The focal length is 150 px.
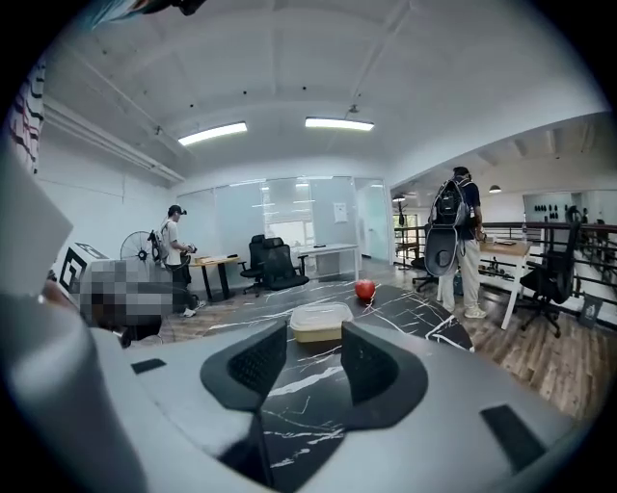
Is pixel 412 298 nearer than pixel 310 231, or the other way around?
pixel 412 298

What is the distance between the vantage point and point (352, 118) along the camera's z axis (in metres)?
2.456

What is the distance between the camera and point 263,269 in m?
1.931

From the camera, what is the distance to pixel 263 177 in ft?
10.135

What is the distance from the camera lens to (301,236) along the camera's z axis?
3.326 metres

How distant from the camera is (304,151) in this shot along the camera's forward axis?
3158 mm

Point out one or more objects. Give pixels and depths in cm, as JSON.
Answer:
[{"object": "container", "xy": [321, 323], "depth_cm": 37.0}, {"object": "apple", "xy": [364, 290], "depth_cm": 54.1}]

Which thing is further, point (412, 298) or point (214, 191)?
point (214, 191)

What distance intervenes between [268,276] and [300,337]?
1.784 metres

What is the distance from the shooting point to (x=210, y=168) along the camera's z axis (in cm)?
285.4

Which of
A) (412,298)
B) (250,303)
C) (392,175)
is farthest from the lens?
(392,175)

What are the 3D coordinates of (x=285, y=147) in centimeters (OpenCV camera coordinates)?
(-60.2, -250.2, 307.8)

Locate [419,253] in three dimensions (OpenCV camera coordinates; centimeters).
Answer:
(220.4, 6.1, 254.4)

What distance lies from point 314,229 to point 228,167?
259.8cm

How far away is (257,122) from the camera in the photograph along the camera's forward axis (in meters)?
2.463

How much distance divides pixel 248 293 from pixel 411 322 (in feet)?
9.843

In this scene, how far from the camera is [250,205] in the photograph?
3086 mm

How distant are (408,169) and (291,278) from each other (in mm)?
3560
